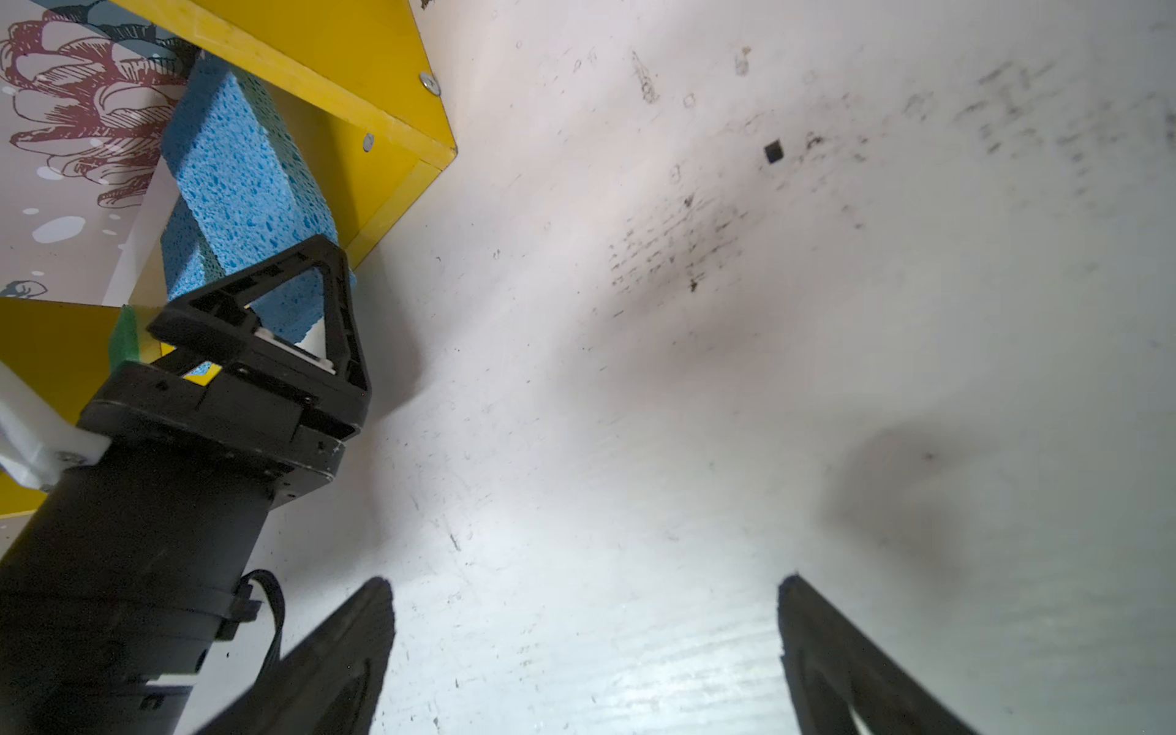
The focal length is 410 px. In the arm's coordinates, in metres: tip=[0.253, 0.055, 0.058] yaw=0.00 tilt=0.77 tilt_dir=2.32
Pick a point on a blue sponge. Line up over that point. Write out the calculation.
Blue sponge: at (251, 192)
Going straight down, the gripper lands at: (665, 534)
Error right in the image ≈ -0.182 m
Error up in the image ≈ 0.132 m
Image right, in the arm's axes = (cos(yaw), sin(yaw)) = (cos(0.00), sin(0.00)) = (1.000, 0.000)
Image up, in the arm's axes = (-sin(yaw), cos(yaw)) = (0.000, 1.000)
Move = error right × image right + error up × image up = -0.182 × (1.000, 0.000) + 0.132 × (0.000, 1.000) = (-0.182, 0.132) m
Target = tip + move = (0.253, 0.055) + (-0.182, 0.132) = (0.071, 0.187) m
Length of the move = √((-0.182)² + 0.132²) = 0.225 m
Lined up before moving (within 0.02 m)? 0.225 ≥ 0.02, so no
